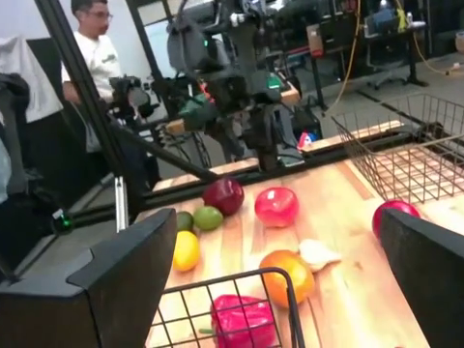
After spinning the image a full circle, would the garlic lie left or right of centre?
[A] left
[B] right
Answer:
[B] right
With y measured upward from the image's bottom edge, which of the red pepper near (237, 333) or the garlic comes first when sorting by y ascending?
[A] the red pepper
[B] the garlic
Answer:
[A] the red pepper
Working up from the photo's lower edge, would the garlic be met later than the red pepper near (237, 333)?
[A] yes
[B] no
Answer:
[A] yes
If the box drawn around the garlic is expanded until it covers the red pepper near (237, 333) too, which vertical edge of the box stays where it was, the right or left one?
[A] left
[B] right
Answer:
[B] right
